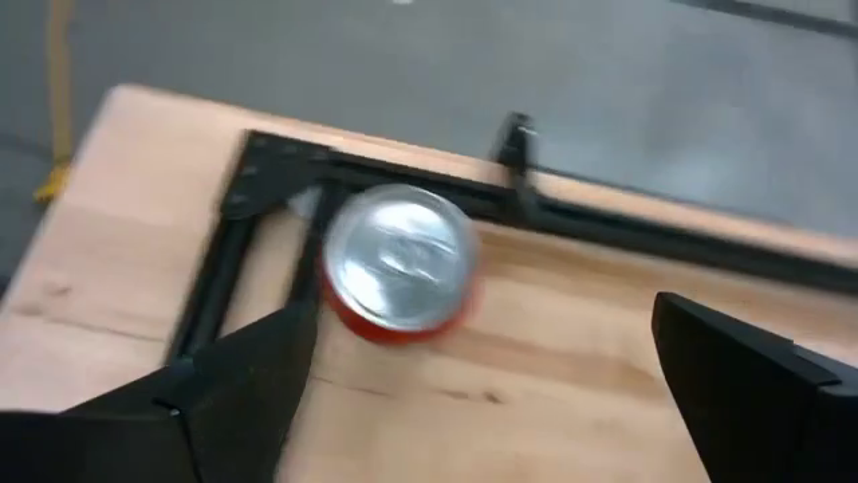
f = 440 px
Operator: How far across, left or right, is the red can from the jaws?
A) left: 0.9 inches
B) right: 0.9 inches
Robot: A)
